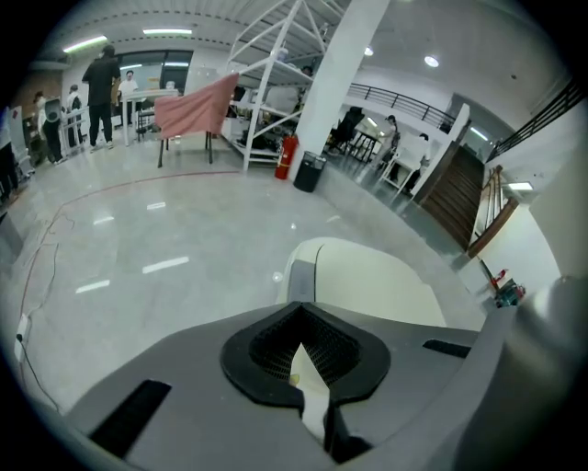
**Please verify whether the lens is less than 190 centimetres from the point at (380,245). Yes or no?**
Yes.

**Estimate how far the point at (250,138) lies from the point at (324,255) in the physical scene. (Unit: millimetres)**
Around 1292 millimetres, point to point.

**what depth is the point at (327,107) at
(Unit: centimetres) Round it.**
The depth is 94 centimetres.

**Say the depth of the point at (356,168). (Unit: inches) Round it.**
About 68 inches from the camera.

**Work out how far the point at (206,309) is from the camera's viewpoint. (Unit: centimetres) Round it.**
I'd say 38 centimetres.

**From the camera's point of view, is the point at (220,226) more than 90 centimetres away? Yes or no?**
No.

